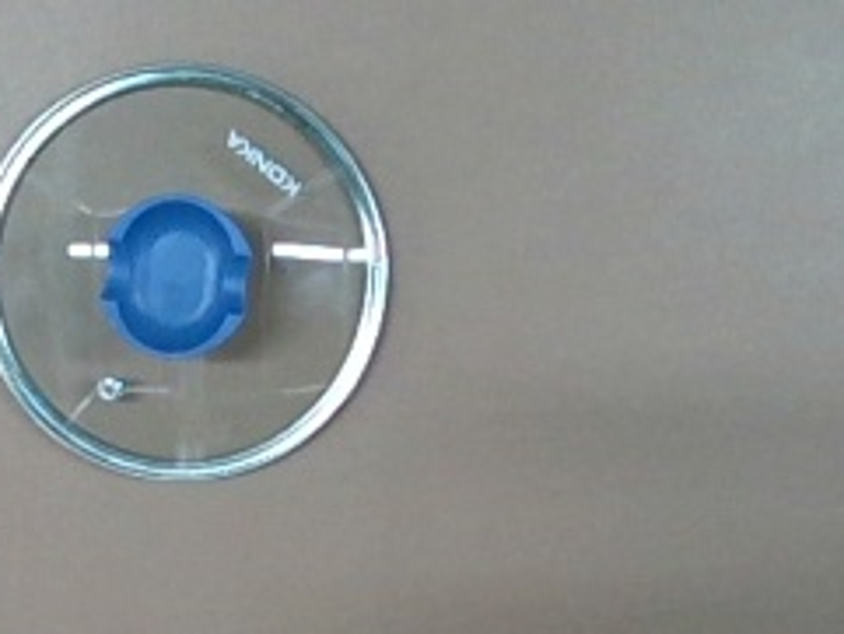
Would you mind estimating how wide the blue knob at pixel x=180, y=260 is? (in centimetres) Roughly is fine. 5
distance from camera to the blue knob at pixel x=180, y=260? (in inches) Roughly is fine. 20
